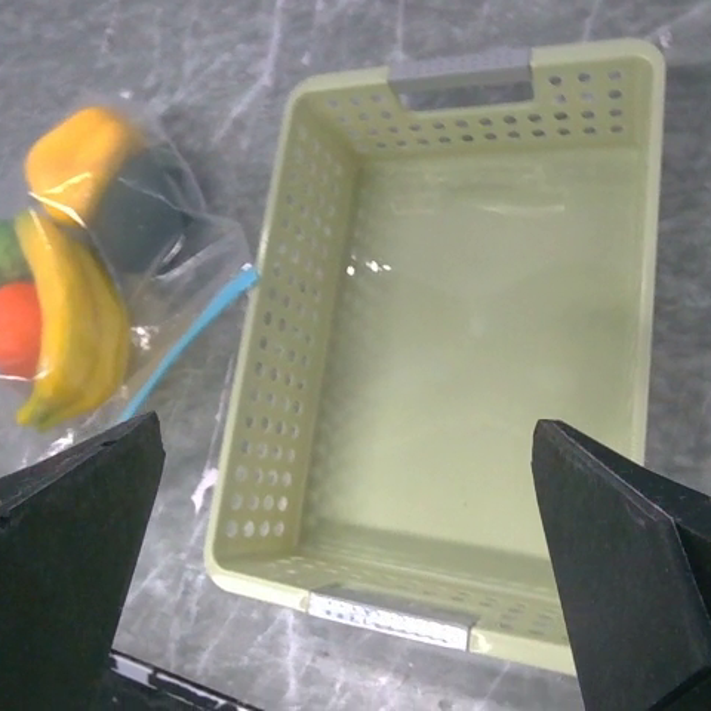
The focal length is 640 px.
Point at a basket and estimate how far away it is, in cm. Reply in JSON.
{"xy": [449, 317], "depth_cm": 40.6}
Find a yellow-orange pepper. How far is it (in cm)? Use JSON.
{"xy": [74, 159], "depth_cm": 47.1}
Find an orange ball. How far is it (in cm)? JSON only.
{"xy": [8, 317], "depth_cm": 46.0}
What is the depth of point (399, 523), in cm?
38.6
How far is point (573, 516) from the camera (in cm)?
11.8
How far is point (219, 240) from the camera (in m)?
0.490
